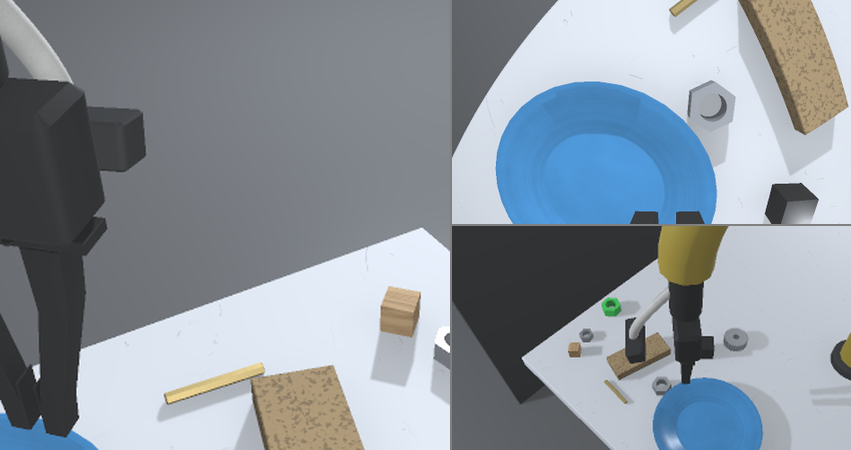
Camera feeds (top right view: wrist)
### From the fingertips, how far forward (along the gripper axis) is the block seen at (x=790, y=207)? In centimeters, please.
6.6 centimeters.

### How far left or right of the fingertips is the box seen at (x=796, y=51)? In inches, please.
Right 3.8 inches.

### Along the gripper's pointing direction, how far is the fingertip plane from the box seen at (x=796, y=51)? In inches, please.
3.0 inches.

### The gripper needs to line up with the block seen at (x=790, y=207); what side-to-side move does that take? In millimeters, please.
Right 101 millimeters.

